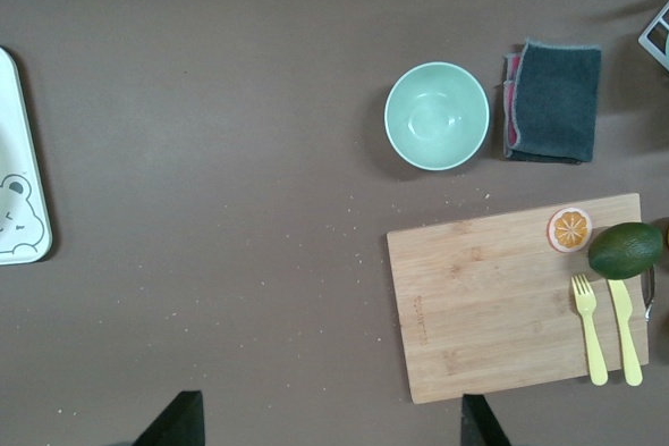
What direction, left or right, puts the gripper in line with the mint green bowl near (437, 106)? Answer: I'd say right.
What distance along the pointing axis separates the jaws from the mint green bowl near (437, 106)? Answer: Looks like 39 cm.
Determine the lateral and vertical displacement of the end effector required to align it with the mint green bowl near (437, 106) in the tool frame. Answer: It's 10 cm right and 18 cm up in the gripper's frame.
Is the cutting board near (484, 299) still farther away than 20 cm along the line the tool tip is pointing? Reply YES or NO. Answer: YES
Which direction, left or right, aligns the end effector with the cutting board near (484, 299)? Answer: Right, that's it.
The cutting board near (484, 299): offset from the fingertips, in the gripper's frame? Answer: Using the gripper's own axes, the move from the fingertips to the cutting board near (484, 299) is 17 cm right, 6 cm down and 40 cm forward.
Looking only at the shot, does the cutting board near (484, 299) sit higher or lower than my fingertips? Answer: The cutting board near (484, 299) is higher in the shot.
